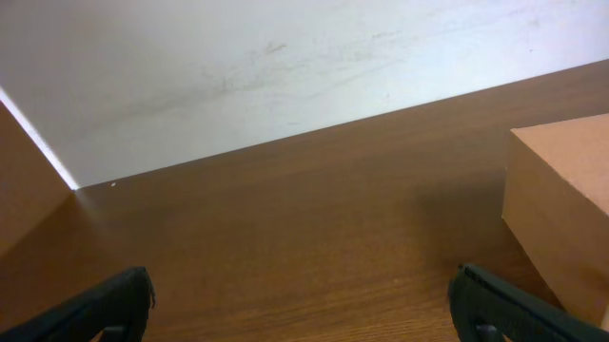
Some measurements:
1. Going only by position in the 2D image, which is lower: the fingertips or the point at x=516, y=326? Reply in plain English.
In the 2D image, the point at x=516, y=326 appears lower than the fingertips.
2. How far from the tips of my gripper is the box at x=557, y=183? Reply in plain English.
About 20.6 cm straight-line.
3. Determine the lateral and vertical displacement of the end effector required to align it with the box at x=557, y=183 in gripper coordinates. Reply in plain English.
The gripper should go 17.1 cm right and 2.6 cm down.
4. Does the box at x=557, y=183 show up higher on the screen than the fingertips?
Yes.
